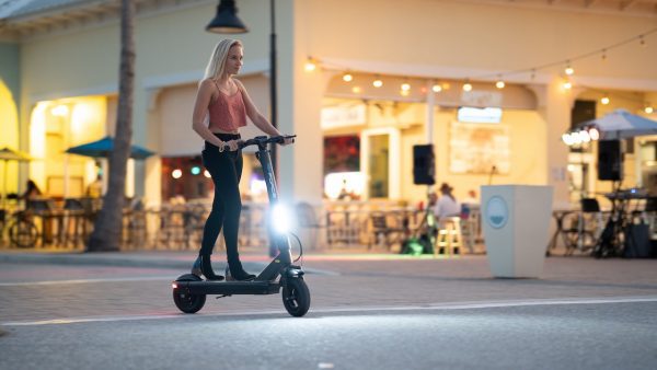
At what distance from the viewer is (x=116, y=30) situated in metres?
29.5

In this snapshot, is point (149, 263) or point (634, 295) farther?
point (149, 263)

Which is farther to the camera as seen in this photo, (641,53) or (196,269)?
(641,53)

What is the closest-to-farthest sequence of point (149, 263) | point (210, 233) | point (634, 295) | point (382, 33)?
point (210, 233), point (634, 295), point (149, 263), point (382, 33)

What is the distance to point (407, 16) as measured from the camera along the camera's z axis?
85.8 ft

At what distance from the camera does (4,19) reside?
30766 millimetres

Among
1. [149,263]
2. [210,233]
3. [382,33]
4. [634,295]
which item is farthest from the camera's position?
[382,33]

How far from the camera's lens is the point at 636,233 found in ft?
72.7

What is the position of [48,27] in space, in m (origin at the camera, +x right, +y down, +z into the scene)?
(-6.96, -3.91, 31.33)

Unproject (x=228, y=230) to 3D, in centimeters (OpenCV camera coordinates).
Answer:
(-77, 35, 962)

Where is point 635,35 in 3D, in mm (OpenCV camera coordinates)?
(6927, -3371, 28406)

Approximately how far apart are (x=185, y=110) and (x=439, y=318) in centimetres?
1941

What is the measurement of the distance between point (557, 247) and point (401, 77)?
200 inches

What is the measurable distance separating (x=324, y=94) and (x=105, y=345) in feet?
60.0

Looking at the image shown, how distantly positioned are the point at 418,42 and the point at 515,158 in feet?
14.2

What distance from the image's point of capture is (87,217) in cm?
2634

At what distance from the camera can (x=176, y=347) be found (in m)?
7.35

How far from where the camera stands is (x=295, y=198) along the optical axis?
82.4 ft

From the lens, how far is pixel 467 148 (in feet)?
94.9

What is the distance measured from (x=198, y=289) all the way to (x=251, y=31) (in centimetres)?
1674

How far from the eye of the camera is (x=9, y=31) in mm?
31875

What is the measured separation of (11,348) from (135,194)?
21836 millimetres

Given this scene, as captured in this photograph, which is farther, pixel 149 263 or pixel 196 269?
pixel 149 263
